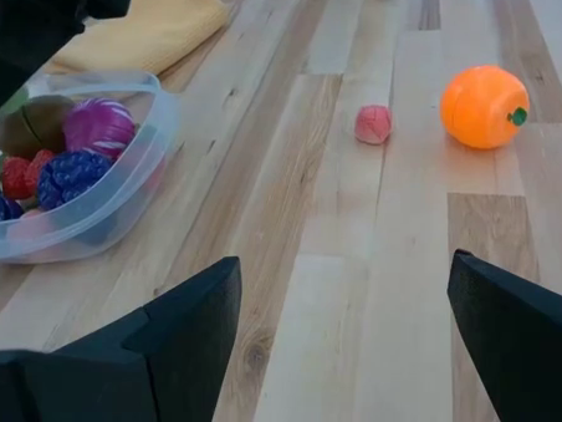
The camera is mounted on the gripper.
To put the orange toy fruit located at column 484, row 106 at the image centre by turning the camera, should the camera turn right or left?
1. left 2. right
2
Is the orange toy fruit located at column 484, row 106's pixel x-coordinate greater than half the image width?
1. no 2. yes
2
